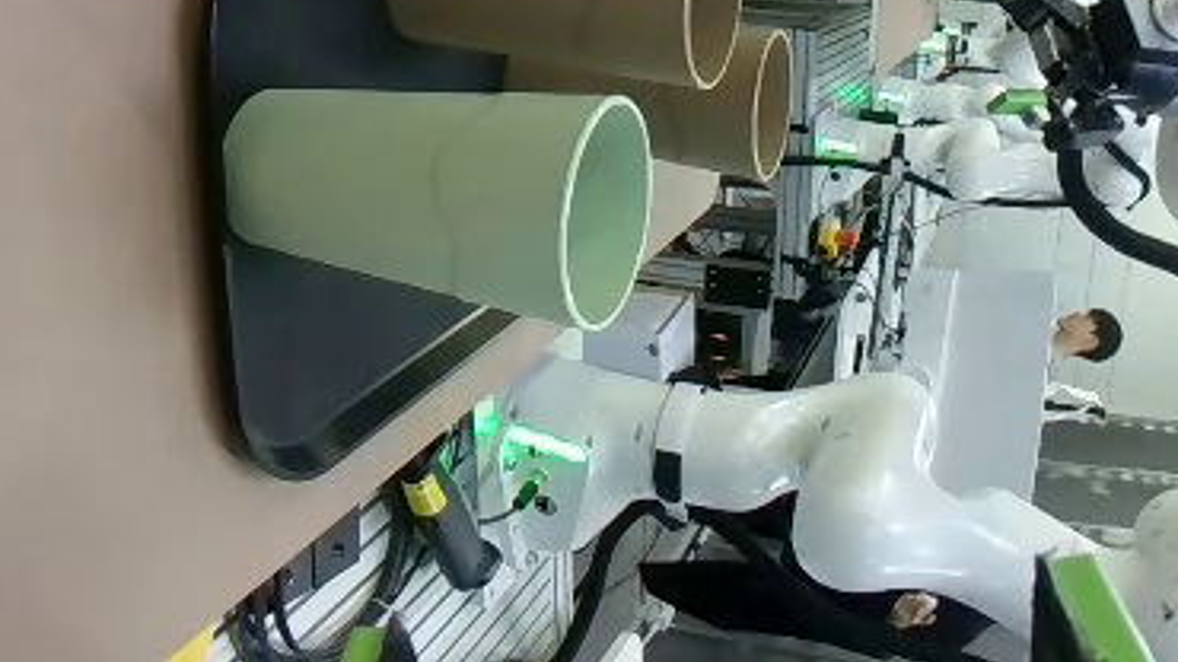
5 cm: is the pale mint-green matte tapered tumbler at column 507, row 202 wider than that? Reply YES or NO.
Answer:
YES.
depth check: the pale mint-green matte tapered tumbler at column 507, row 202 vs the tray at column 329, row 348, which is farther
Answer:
The tray.
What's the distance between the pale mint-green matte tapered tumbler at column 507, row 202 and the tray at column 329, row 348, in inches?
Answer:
7.8 in.
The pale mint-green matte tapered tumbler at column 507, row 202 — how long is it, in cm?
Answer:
16.9 cm.
